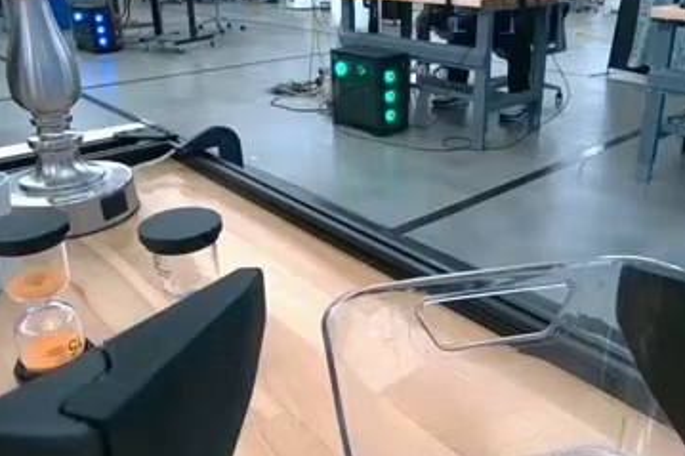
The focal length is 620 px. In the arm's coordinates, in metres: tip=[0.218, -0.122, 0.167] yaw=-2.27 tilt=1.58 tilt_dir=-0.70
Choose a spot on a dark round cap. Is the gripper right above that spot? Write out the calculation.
Dark round cap: pixel (178, 231)
Going straight down, the gripper lands: below the image
Error right in the image ≈ -0.130 m
Error up in the image ≈ 0.223 m
Image right, in the arm's axes = (cos(yaw), sin(yaw)) = (cos(-2.27), sin(-2.27)) = (-0.644, -0.765)
Image up, in the arm's axes = (-sin(yaw), cos(yaw)) = (0.765, -0.644)
Move = error right × image right + error up × image up = -0.130 × (-0.644, -0.765) + 0.223 × (0.765, -0.644) = (0.254, -0.044) m
Target = tip + move = (0.218, -0.122) + (0.254, -0.044) = (0.472, -0.166) m
Length of the move = √(0.254² + (-0.044)²) = 0.258 m
Lined up (within 0.02 m)? 0.258 ≥ 0.02, so no
